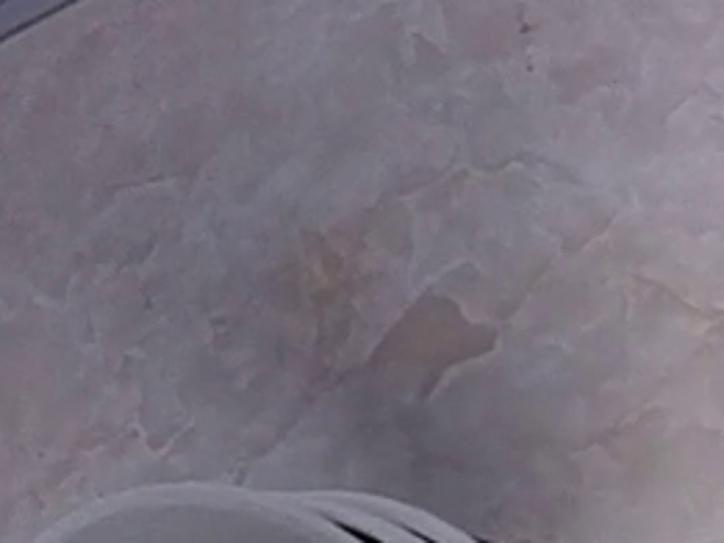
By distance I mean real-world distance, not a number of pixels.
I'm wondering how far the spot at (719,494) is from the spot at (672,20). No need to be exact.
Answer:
About 16 cm.
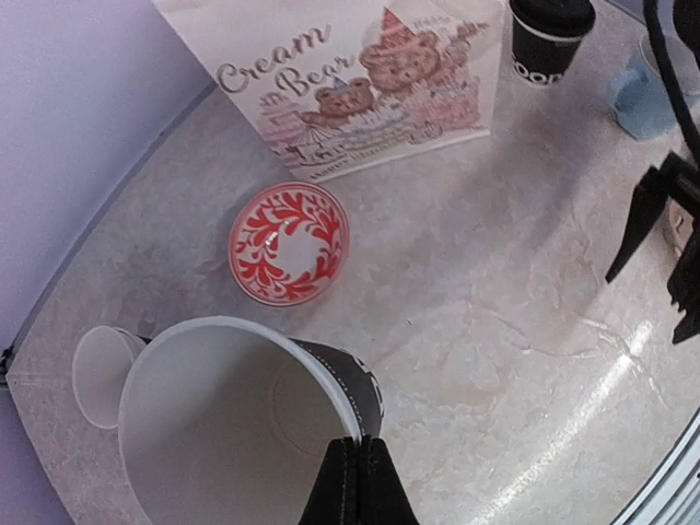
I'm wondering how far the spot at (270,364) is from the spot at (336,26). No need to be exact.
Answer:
About 20 cm.
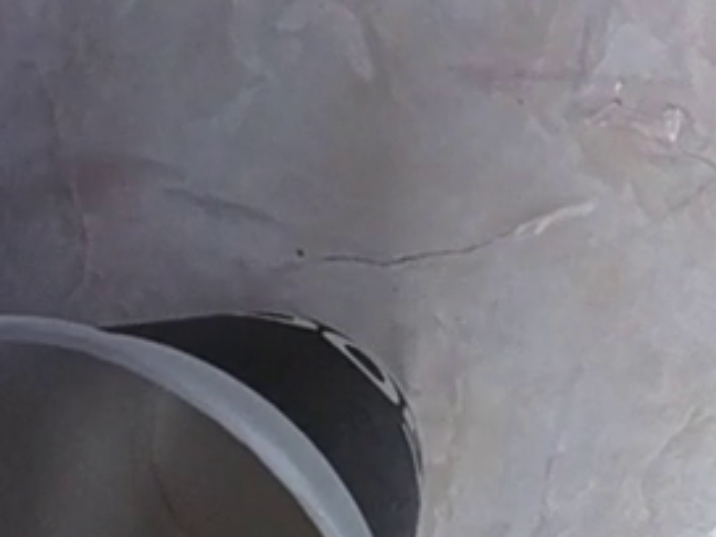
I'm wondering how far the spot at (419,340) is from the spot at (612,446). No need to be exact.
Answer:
About 5 cm.
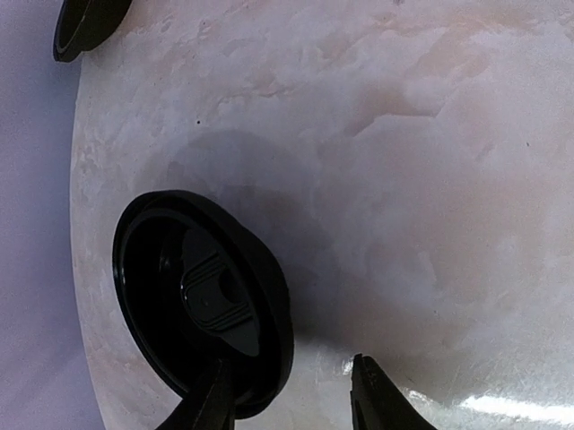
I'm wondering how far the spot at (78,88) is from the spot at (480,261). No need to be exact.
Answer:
About 24 cm.
